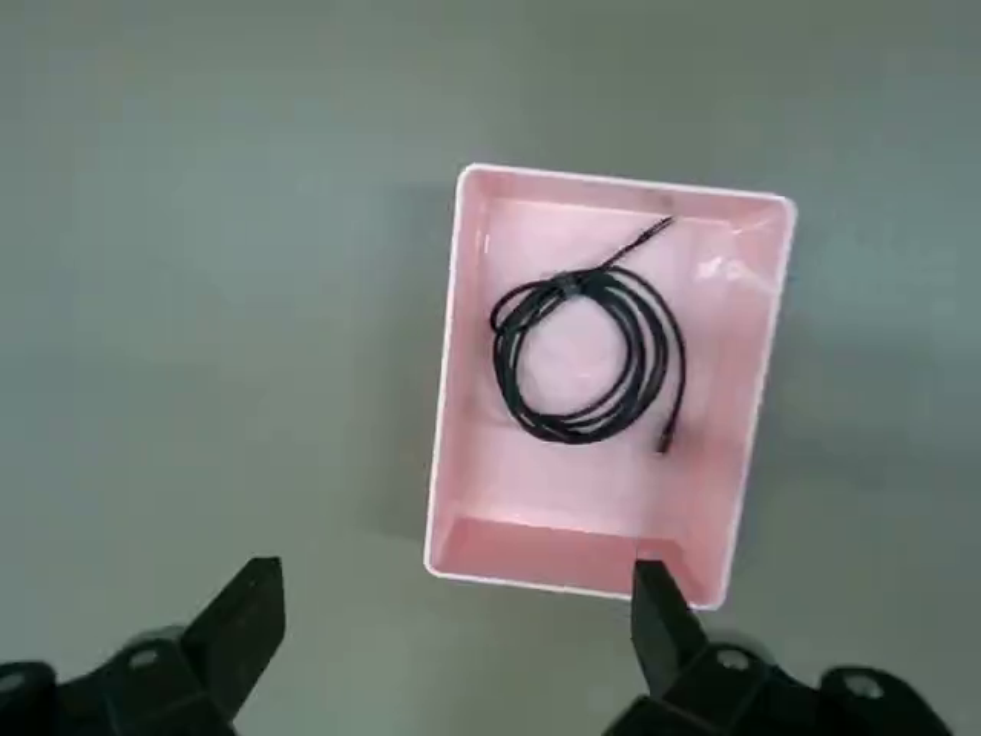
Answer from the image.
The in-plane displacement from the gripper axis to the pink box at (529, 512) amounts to 36 mm right and 127 mm down.
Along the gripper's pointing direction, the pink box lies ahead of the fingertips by 390 mm.
